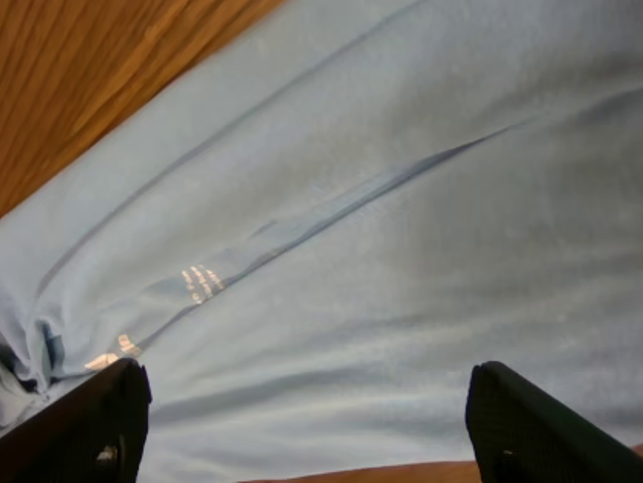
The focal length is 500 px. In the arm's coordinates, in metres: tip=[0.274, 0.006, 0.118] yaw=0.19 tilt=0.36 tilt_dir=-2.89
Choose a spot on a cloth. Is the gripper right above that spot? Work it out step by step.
Cloth: pixel (467, 175)
Spot straight below the gripper: (420, 162)
Gap right in the image ~ 0.019 m
Gap up in the image ~ -0.003 m
Image right, in the arm's axes = (cos(yaw), sin(yaw)) = (cos(0.19), sin(0.19)) = (0.982, 0.189)
Image up, in the arm's axes = (-sin(yaw), cos(yaw)) = (-0.189, 0.982)
Move = gap right * image right + gap up * image up = 0.019 * (0.982, 0.189) + (-0.003) * (-0.189, 0.982) = (0.019, 0.001) m
Goal = tip + move = (0.274, 0.006) + (0.019, 0.001) = (0.293, 0.007) m
Distance to move = sqrt(0.019**2 + 0.001**2) = 0.019 m
Lined up (within 0.02 m)? 0.019 < 0.02, so yes
